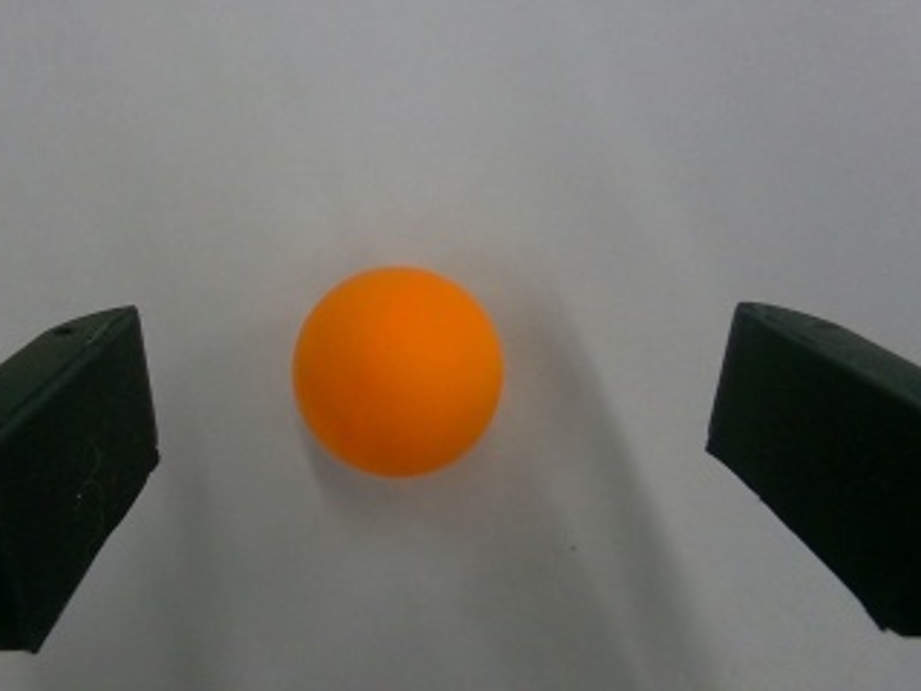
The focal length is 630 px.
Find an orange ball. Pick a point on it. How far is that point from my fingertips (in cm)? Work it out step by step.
Where the fingertips would meet: at (437, 381), depth ≈ 11.2 cm
Orange ball: at (398, 372), depth ≈ 10.6 cm
Ahead = object depth - fingertip depth = 10.6 - 11.2 = -0.6 cm
Right of the fingertips ≈ -0.7 cm
Down from the fingertips ≈ -0.2 cm
Distance = sqrt(ahead^2 + right^2 + down^2) = sqrt((-0.6)^2 + (-0.7)^2 + (-0.2)^2) = 0.9 cm
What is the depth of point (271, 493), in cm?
13.9
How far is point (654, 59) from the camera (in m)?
0.14
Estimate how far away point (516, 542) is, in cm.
13.5
